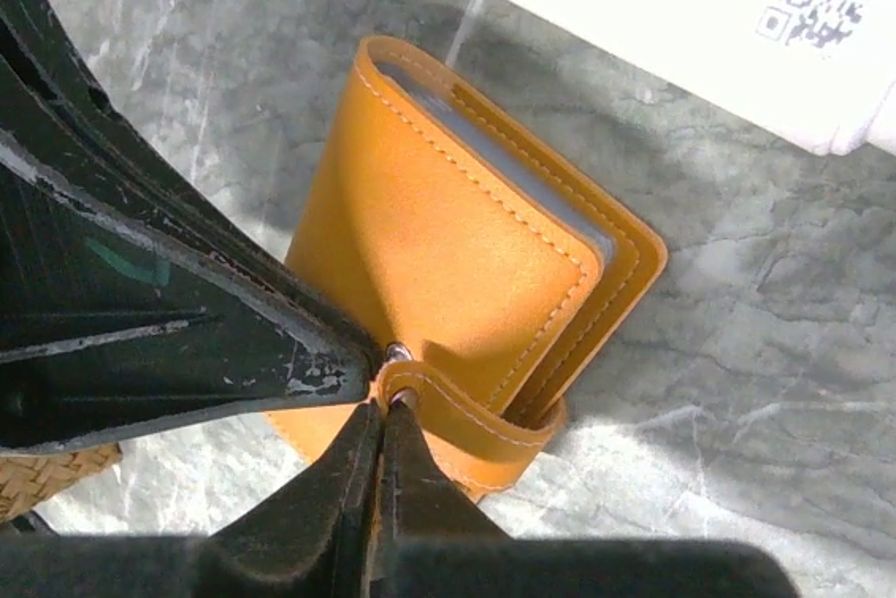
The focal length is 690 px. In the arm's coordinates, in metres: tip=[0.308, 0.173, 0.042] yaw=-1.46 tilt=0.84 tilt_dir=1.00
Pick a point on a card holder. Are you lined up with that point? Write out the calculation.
Card holder: pixel (471, 249)
Going straight down, the gripper lands at: (473, 374)
Gap right in the picture ≈ 0.015 m
Gap up in the picture ≈ 0.039 m
Picture right, in the arm's axes = (cos(yaw), sin(yaw)) = (cos(-1.46), sin(-1.46)) = (0.111, -0.994)
Picture up, in the arm's axes = (-sin(yaw), cos(yaw)) = (0.994, 0.111)
Move = gap right · picture right + gap up · picture up = 0.015 · (0.111, -0.994) + 0.039 · (0.994, 0.111) = (0.040, -0.011) m
New position = tip + move = (0.308, 0.173) + (0.040, -0.011) = (0.348, 0.162) m
Distance to move = √(0.040² + (-0.011)²) = 0.041 m
Lined up (within 0.02 m)? 0.041 ≥ 0.02, so no
